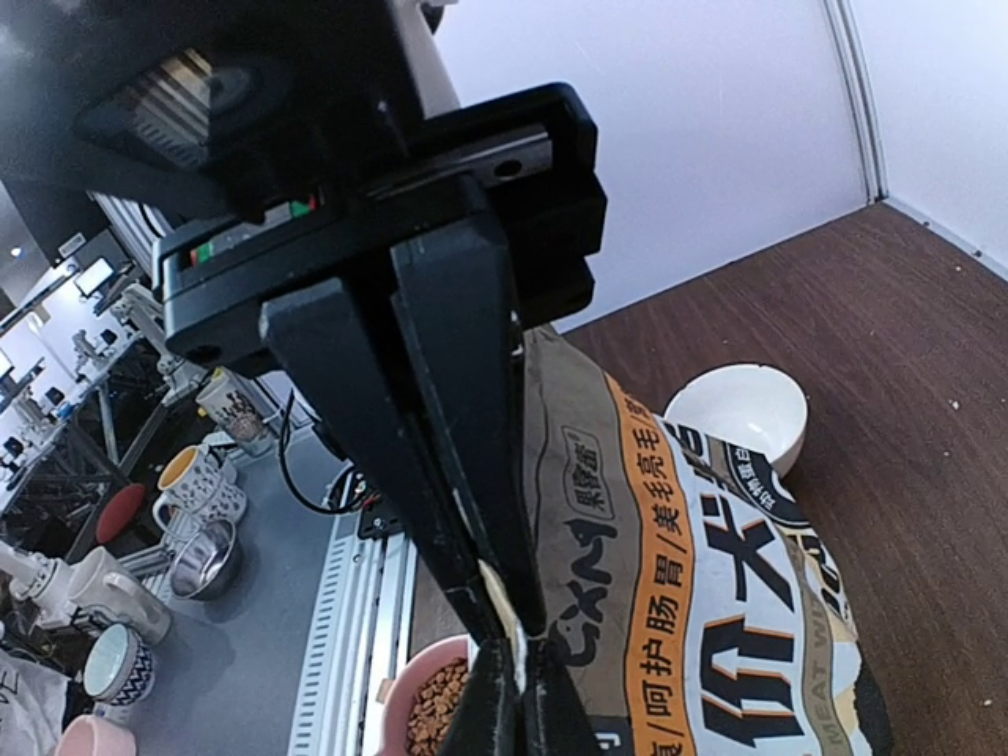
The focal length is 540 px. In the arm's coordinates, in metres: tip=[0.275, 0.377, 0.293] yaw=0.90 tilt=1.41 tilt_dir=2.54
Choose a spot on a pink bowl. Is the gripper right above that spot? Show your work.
Pink bowl: at (438, 654)
Where the gripper would land: (520, 660)
Error right in the picture ≈ -0.162 m
Error up in the picture ≈ 0.137 m
Picture right, in the arm's axes = (cos(yaw), sin(yaw)) = (cos(0.90), sin(0.90)) = (0.622, 0.783)
Picture up, in the arm's axes = (-sin(yaw), cos(yaw)) = (-0.783, 0.622)
Move = error right * picture right + error up * picture up = -0.162 * (0.622, 0.783) + 0.137 * (-0.783, 0.622) = (-0.208, -0.042) m
Goal = tip + move = (0.275, 0.377) + (-0.208, -0.042) = (0.067, 0.335) m
Length of the move = sqrt((-0.208)^2 + (-0.042)^2) = 0.212 m
Lined up (within 0.02 m)? 0.212 >= 0.02, so no
